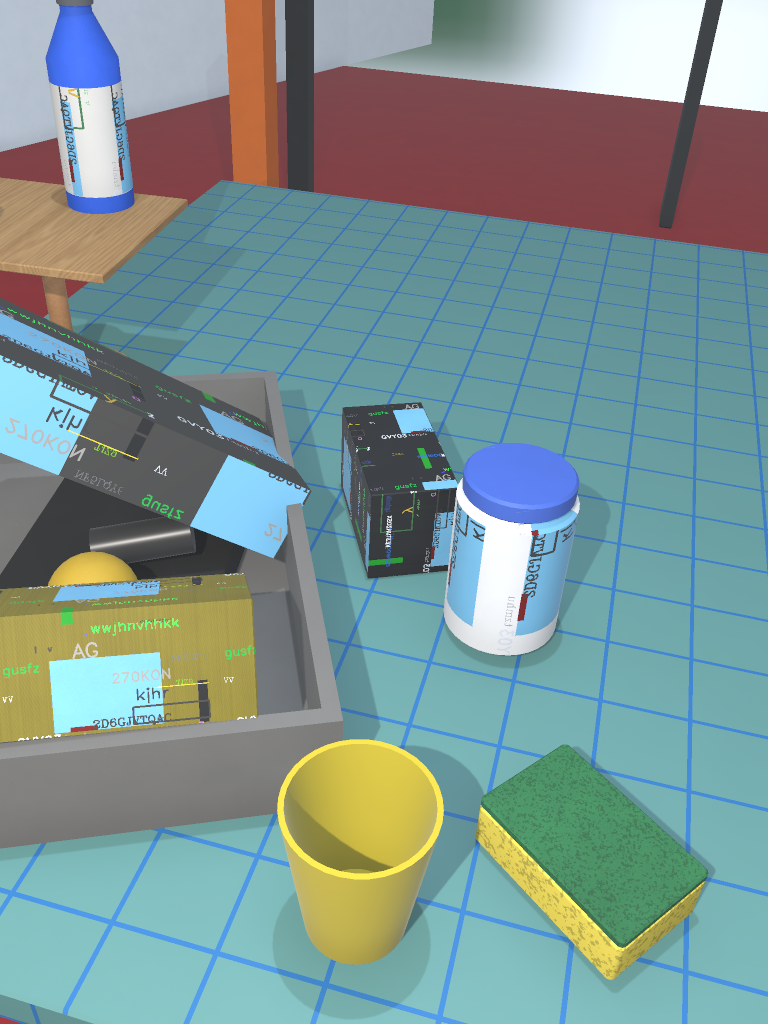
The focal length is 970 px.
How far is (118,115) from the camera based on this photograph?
2.792ft

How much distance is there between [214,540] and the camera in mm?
724

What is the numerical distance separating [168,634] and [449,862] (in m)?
0.205

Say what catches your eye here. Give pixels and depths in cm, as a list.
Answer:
- box (397, 489): 70.2 cm
- jar (510, 547): 61.8 cm

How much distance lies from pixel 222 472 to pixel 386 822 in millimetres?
266

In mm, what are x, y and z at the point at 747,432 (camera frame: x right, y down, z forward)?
(353, -77, 941)

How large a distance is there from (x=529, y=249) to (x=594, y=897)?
0.976 metres

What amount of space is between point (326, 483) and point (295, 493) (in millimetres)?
156

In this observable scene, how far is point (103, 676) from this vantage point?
511 mm

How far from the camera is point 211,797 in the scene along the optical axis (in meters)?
0.551

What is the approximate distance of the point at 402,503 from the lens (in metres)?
0.705

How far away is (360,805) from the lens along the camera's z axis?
51.5cm

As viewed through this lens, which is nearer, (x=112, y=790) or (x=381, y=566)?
(x=112, y=790)

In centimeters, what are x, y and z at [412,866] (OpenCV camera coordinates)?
(1.3, 16.1, 44.1)

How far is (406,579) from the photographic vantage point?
0.744 m

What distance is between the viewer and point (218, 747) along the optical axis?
52.6cm

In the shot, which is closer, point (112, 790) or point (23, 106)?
point (112, 790)

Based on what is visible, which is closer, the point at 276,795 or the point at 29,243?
the point at 276,795
